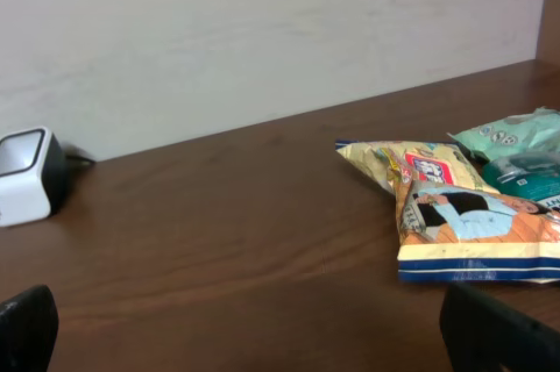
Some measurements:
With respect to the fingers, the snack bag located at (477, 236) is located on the right.
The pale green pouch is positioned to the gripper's right.
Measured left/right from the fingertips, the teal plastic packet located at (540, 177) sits 24.7 centimetres right.
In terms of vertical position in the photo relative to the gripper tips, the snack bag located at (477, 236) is further up.
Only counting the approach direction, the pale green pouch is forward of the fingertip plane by 29.2 centimetres.
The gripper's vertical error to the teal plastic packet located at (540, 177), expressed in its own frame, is 5.4 centimetres down.
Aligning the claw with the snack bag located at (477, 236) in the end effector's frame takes 14.5 centimetres right and 5.6 centimetres down.
